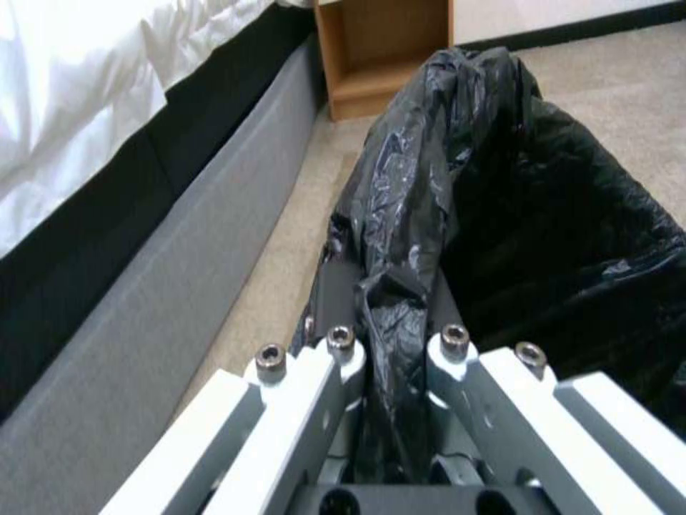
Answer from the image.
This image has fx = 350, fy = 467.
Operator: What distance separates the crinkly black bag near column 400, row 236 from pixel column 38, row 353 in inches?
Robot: 17.4
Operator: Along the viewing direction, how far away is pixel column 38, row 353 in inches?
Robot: 14.5
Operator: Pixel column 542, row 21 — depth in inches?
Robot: 47.8
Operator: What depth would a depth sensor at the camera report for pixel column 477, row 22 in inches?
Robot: 49.3
